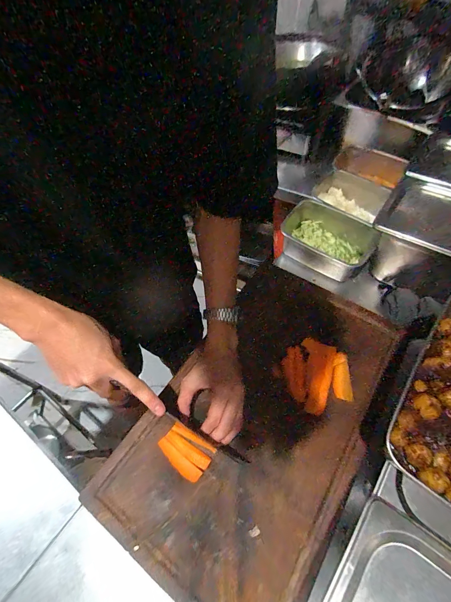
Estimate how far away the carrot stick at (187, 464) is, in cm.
41.4
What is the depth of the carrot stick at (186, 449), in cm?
42.1
